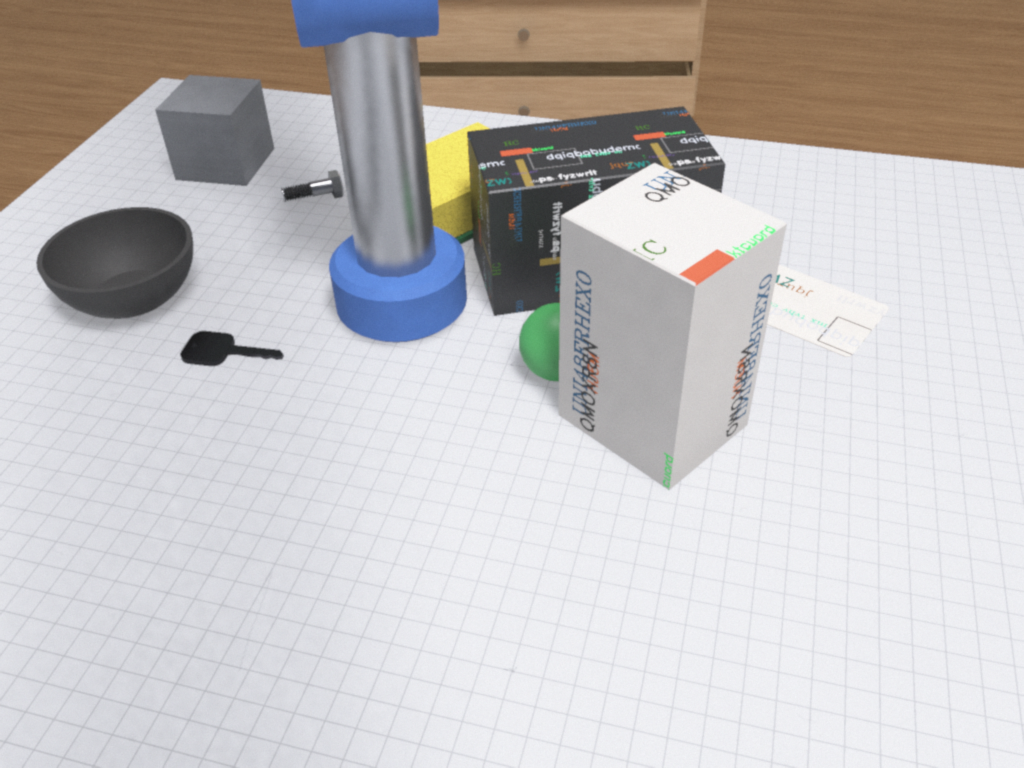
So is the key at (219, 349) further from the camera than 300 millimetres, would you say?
yes

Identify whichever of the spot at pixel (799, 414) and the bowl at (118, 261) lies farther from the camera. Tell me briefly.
The bowl at (118, 261) is farther.

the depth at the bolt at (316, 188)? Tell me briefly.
Maybe 632 millimetres.

